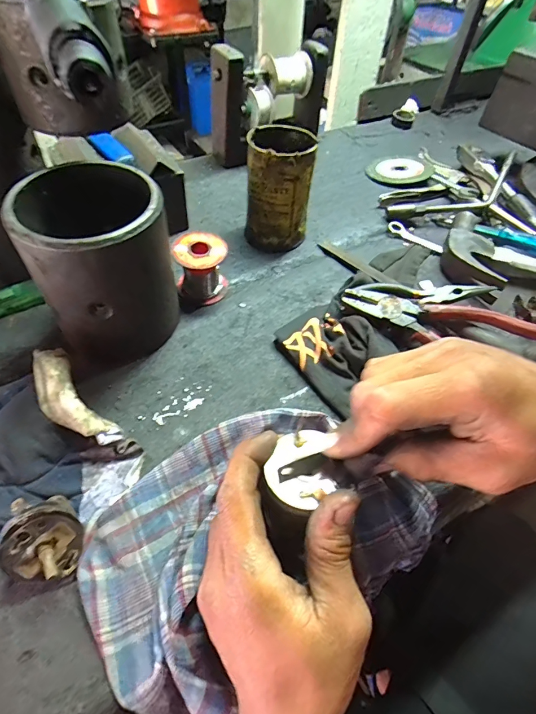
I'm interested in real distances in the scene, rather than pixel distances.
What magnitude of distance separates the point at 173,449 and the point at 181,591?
4.39 inches

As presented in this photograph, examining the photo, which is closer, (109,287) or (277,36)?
(109,287)

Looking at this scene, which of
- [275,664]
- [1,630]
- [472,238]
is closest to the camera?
[275,664]

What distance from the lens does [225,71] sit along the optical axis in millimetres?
500

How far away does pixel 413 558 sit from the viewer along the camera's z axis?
325 mm

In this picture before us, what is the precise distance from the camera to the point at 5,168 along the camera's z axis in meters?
0.333

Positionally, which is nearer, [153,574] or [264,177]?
[153,574]

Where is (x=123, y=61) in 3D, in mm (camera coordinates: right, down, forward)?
(-115, -234, 313)

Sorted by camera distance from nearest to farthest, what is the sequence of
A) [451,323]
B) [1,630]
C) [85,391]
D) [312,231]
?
1. [1,630]
2. [85,391]
3. [451,323]
4. [312,231]

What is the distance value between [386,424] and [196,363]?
225 mm

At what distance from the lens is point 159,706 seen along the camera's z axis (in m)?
0.226

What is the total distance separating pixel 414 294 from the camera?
40.9cm

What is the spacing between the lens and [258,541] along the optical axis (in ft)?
0.654

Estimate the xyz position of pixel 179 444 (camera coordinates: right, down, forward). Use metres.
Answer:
(-0.074, 0.073, 0.327)

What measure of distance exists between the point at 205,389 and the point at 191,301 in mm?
108

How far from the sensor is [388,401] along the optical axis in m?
0.187

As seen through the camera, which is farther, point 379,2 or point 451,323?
point 379,2

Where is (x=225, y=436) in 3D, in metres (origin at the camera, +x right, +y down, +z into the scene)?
(-0.032, 0.061, 0.304)

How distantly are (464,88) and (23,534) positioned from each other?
1.041 m

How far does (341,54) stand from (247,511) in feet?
2.958

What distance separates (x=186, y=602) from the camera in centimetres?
23.3

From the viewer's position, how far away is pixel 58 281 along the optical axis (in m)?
0.287

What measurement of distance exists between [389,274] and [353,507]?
0.329 m
